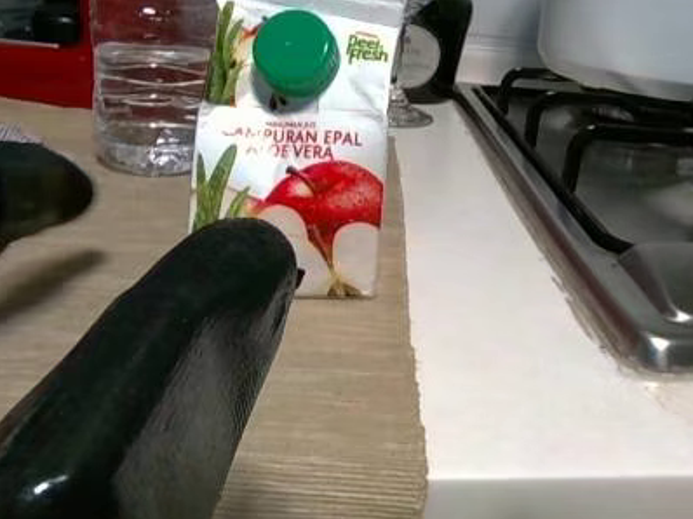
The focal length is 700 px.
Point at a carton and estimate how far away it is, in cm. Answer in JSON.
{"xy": [298, 134], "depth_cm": 23.4}
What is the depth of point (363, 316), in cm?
23.8
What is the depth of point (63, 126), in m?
0.410
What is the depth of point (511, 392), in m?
0.212
